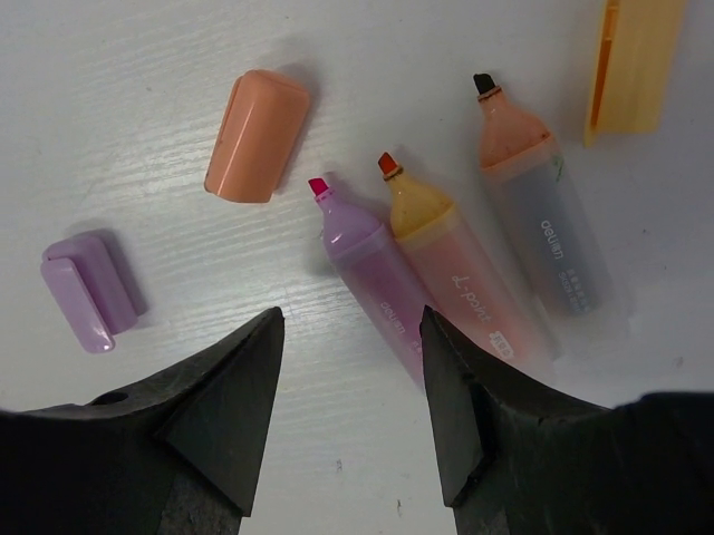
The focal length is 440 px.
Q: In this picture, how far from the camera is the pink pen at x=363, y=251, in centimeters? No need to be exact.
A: 15
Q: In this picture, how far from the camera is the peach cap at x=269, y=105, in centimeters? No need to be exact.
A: 13
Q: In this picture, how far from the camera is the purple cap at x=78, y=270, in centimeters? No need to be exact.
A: 16
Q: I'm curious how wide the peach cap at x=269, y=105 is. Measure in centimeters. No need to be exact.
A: 2
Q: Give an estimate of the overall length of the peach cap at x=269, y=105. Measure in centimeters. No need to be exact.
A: 4
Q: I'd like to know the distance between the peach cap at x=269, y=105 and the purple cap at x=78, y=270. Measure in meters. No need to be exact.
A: 0.10
